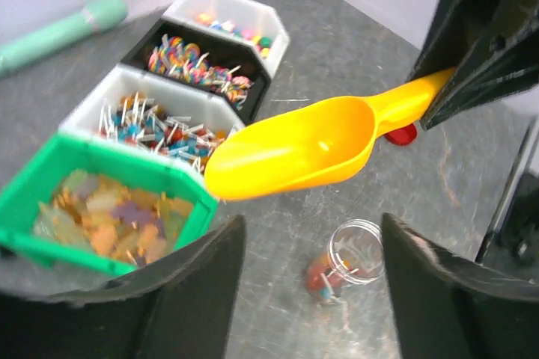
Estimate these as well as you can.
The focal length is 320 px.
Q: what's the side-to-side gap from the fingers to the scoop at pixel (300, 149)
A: Left 0.9 centimetres.
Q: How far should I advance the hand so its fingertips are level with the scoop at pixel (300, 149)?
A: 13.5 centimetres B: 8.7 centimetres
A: B: 8.7 centimetres
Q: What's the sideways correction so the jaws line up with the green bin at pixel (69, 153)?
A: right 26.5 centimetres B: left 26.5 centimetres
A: B: left 26.5 centimetres
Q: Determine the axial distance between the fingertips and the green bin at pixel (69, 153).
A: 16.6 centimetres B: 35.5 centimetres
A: A: 16.6 centimetres
